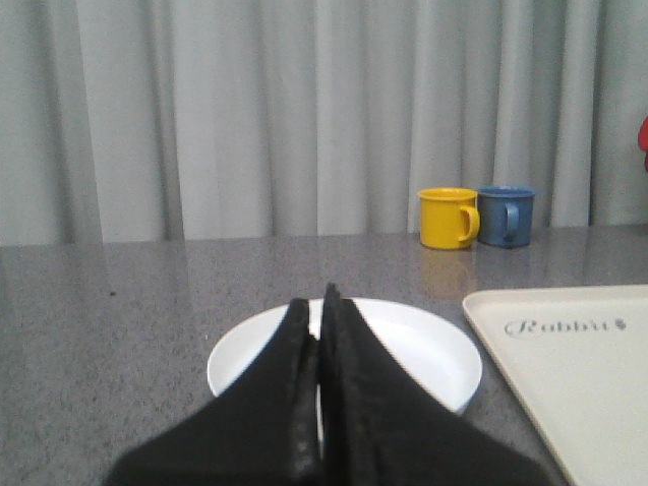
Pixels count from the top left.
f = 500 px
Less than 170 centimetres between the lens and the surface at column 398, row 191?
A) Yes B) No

A) Yes

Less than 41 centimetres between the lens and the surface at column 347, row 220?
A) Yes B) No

B) No

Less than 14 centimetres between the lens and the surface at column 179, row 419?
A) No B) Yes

A) No

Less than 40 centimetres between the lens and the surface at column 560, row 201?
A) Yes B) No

B) No

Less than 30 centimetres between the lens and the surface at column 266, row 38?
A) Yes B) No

B) No

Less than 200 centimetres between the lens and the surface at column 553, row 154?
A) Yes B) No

A) Yes

